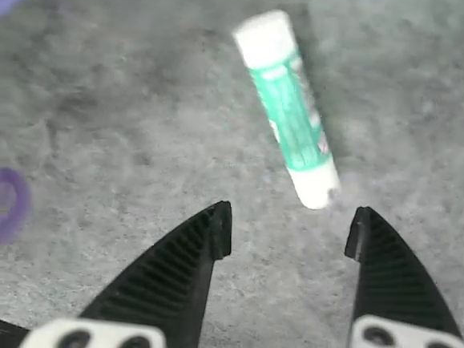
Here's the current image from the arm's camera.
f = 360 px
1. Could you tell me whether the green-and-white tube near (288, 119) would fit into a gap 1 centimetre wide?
no
